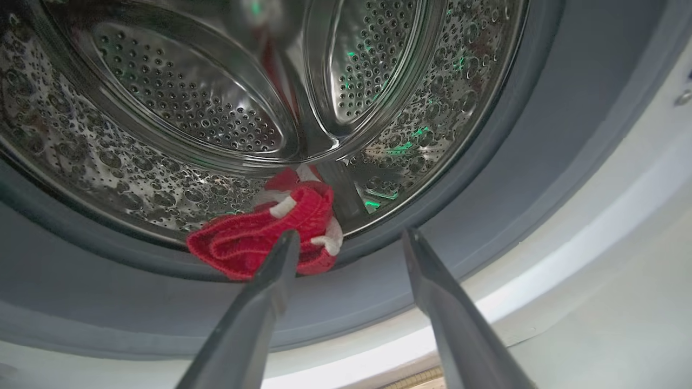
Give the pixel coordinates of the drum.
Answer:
(189, 108)

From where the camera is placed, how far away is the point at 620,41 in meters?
0.098

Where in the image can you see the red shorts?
(254,249)

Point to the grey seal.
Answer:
(487, 189)

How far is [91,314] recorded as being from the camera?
0.136 m
